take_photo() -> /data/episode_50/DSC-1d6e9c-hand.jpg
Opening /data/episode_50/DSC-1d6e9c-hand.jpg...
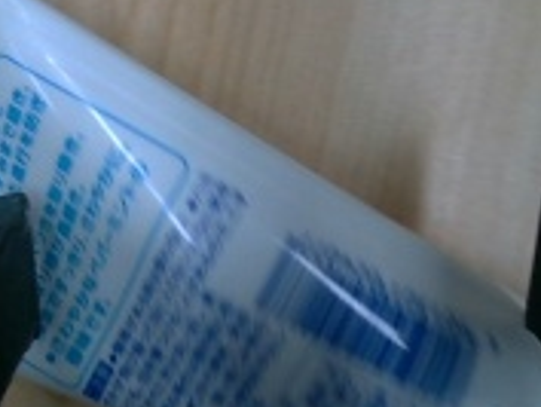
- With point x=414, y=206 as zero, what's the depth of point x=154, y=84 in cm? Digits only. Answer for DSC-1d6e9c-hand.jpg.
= -2.7
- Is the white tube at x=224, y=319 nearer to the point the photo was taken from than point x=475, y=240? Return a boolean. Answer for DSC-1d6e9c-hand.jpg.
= true
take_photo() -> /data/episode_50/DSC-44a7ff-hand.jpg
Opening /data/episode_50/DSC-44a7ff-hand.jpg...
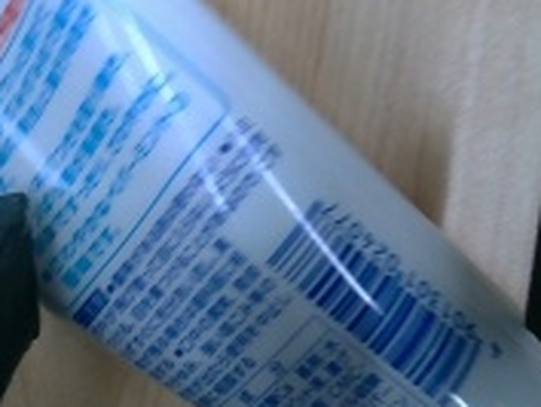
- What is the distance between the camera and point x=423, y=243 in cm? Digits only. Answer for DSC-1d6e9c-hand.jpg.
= 12.0
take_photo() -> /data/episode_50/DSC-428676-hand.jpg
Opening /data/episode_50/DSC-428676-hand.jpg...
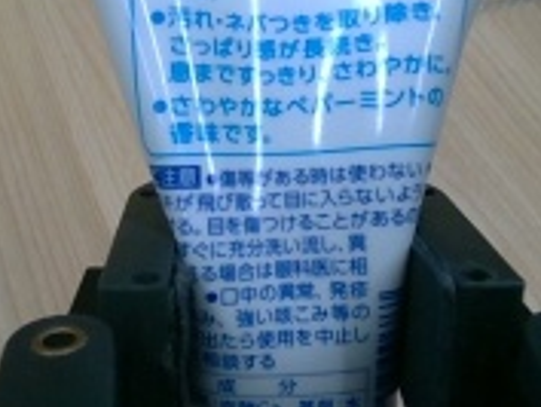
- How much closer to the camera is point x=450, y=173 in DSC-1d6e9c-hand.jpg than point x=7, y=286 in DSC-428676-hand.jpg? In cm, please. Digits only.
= 4.7
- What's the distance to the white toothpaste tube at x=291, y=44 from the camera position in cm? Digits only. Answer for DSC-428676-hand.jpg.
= 7.5
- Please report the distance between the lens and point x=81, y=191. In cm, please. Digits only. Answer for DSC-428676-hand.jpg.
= 18.8
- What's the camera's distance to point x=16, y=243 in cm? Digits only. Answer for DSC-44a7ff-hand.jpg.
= 8.1
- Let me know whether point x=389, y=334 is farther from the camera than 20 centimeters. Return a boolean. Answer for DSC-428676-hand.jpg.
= false
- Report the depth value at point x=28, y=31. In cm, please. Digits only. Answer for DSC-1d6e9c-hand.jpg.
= 9.5
